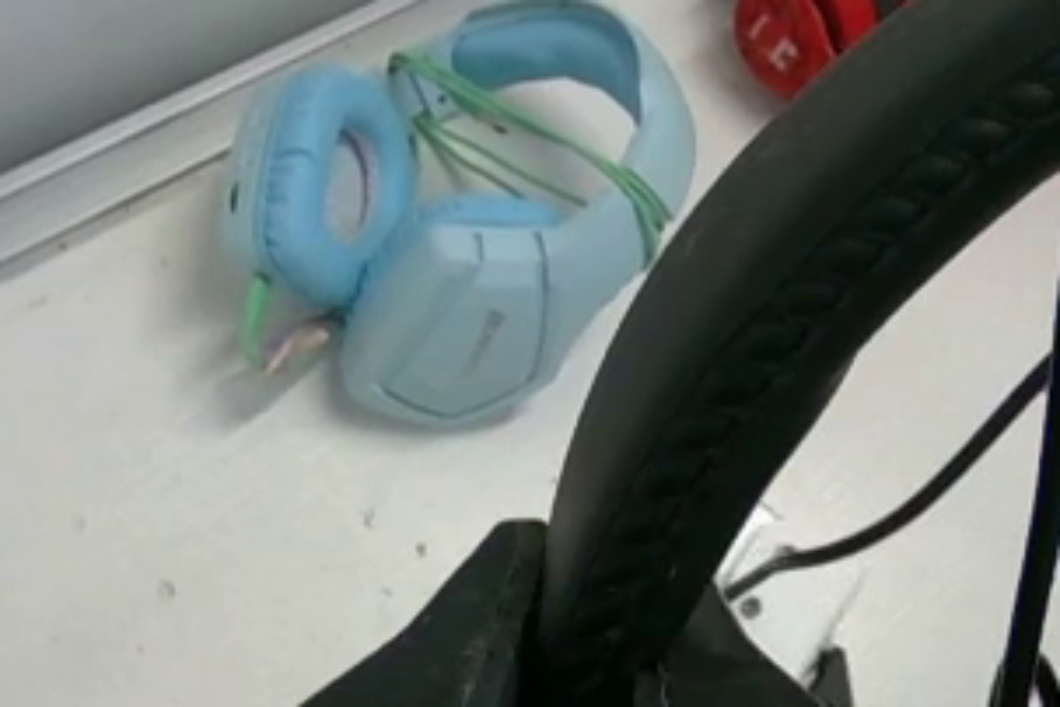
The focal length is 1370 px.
When passing the light-blue headset over to the earcup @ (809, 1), does the object travel rightward in the photo? yes
Which side of centre would the earcup appear on in a copy of this photo wrongly mirrored left-to-right once, right or left? left
